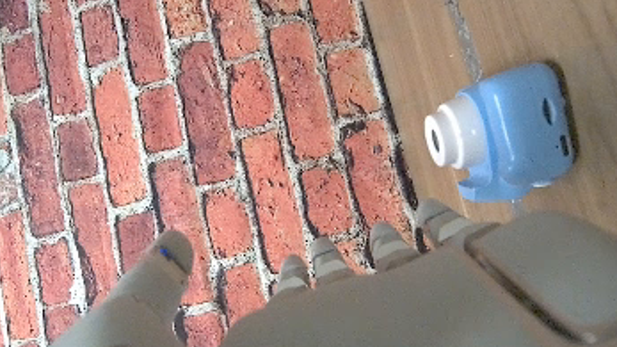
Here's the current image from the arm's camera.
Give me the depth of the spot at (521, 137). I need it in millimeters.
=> 181 mm
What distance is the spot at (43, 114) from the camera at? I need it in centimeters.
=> 56.5 cm
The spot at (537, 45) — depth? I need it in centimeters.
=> 19.3 cm
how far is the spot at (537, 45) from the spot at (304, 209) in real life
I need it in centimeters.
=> 36.3 cm
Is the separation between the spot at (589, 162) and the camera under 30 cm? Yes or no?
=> yes
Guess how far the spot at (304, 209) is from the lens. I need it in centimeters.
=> 52.4 cm
